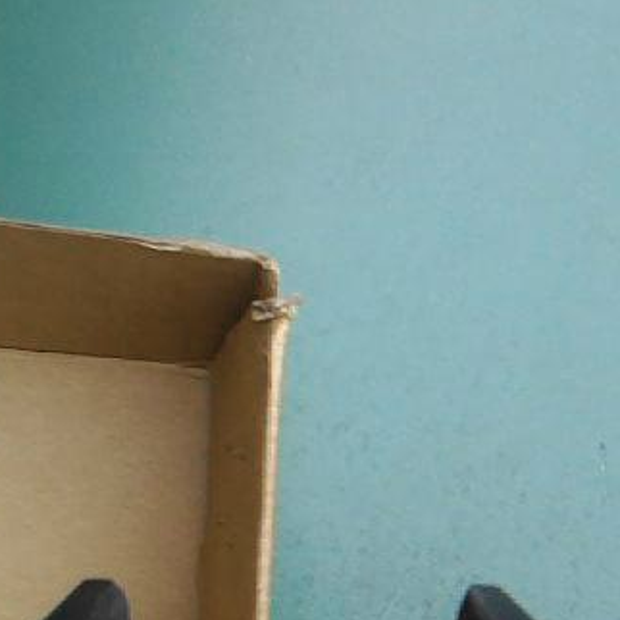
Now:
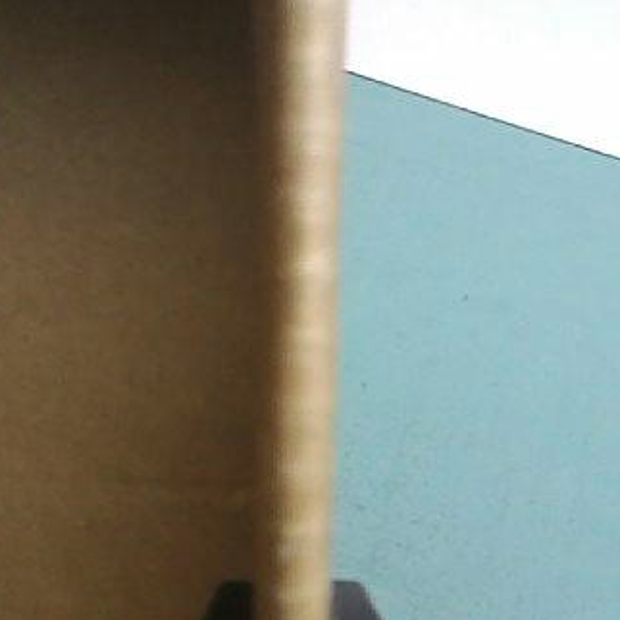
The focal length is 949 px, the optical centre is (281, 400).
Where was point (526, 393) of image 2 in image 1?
out of view
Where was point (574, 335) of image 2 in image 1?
out of view
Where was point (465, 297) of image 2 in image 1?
out of view
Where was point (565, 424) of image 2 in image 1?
out of view
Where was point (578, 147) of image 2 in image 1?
out of view
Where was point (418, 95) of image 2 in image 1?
out of view
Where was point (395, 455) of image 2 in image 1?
out of view
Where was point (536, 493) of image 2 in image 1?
out of view
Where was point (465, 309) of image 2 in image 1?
out of view
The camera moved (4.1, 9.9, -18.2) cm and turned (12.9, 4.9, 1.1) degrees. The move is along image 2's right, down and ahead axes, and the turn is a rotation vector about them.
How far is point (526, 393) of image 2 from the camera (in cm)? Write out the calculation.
Match in image 1: out of view, so can't triangulate
Depth by eye ≈ 53.2 cm
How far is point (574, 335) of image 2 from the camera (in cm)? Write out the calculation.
Match in image 1: out of view, so can't triangulate
Depth by eye ≈ 55.3 cm
